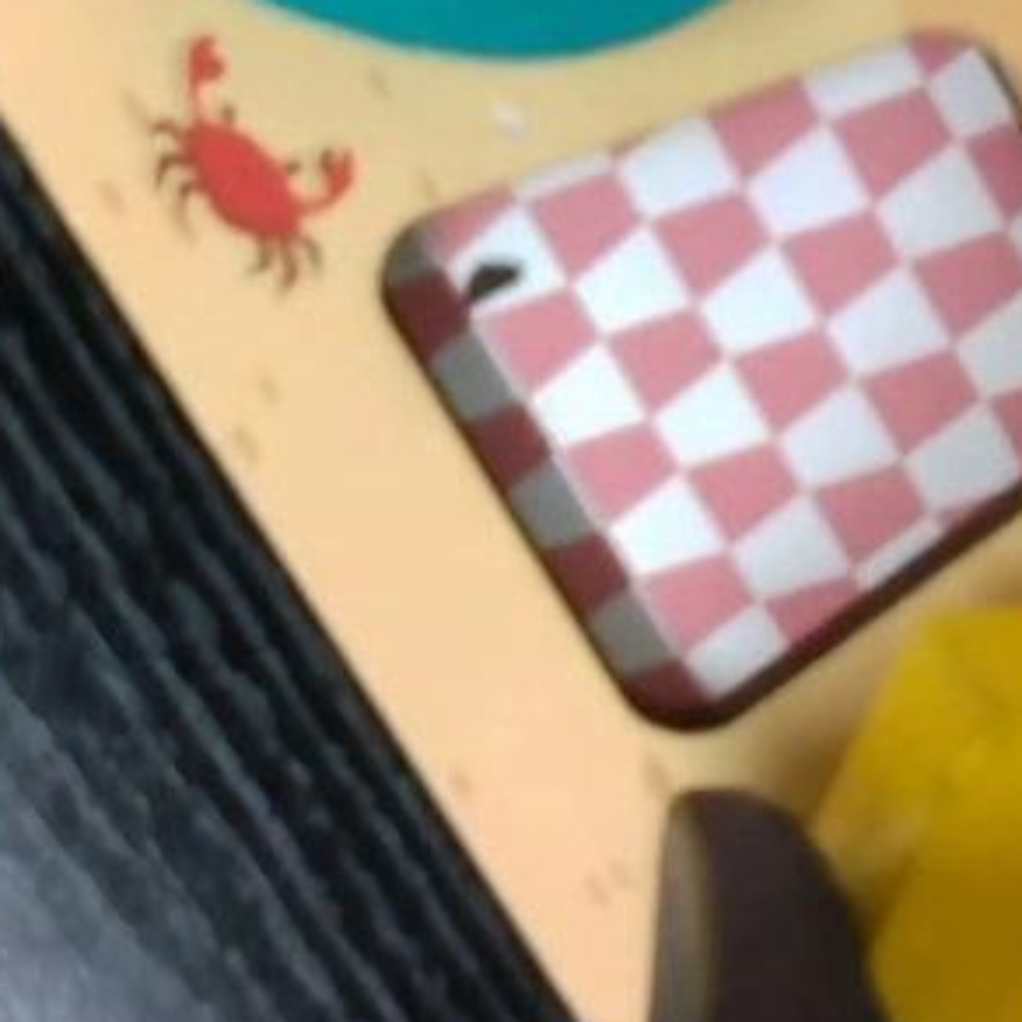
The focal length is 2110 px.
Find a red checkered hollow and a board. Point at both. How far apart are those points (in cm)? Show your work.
Red checkered hollow: at (782, 365), depth ≈ 11.7 cm
Board: at (43, 99), depth ≈ 11.5 cm
Difference in the image plane ≈ 4.3 cm
Depth difference = 11.7 - 11.5 = 0.2 cm
Straight-line distance = √(difference in the image plane² + depth difference²) = √(4.3² + 0.2²) = 4.3 cm
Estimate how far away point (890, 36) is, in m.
0.108
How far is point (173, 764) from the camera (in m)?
0.132
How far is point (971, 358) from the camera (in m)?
0.115
